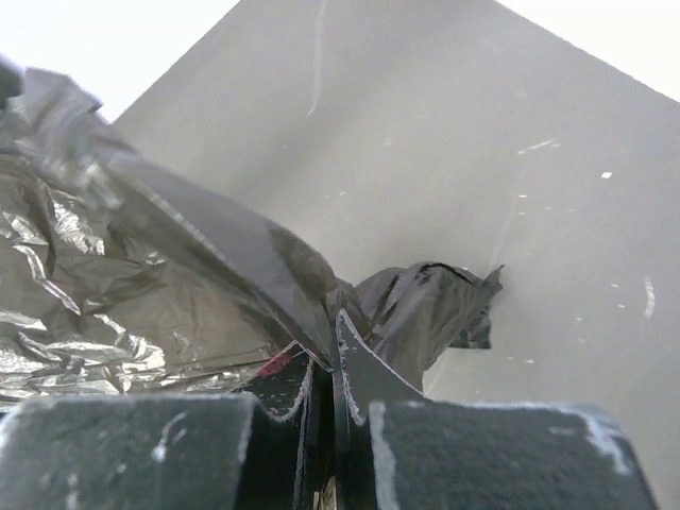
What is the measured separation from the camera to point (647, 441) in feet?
1.25

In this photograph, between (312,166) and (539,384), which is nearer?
(539,384)

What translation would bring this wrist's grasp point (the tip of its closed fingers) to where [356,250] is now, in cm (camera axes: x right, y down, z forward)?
(2.3, -3.0, 33.6)

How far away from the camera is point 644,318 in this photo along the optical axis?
40.7cm

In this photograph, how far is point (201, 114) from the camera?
583 millimetres

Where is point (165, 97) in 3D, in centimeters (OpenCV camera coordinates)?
(-25.6, -23.6, 60.5)

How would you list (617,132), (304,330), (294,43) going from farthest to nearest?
(294,43)
(617,132)
(304,330)

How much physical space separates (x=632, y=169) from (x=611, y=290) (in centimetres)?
13.8

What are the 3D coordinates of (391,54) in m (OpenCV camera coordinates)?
(0.068, -0.269, 0.546)

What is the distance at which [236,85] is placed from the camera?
0.58 meters

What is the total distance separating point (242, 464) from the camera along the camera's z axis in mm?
32

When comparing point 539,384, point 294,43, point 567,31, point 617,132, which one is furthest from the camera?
point 294,43

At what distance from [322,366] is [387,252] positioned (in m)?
0.39

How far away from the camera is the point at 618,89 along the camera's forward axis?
47.3cm

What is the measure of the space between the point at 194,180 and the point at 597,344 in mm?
510

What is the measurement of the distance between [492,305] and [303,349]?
1.238 feet

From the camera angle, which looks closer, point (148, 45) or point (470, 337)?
point (470, 337)

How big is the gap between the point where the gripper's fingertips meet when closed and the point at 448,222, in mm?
352

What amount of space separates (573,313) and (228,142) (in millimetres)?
463

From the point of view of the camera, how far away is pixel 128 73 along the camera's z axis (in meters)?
0.62

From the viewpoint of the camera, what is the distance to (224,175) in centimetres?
54.8

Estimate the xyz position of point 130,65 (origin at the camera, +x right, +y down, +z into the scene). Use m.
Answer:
(-0.312, -0.287, 0.613)

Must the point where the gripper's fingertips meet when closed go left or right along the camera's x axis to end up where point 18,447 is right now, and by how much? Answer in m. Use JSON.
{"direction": "left", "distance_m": 0.020}

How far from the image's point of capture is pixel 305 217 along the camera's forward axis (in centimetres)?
50.9

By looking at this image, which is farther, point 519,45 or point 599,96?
point 519,45

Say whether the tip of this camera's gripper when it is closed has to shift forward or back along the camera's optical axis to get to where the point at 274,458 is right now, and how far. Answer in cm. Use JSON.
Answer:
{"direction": "back", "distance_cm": 10.3}

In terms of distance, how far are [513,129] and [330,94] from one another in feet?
0.77
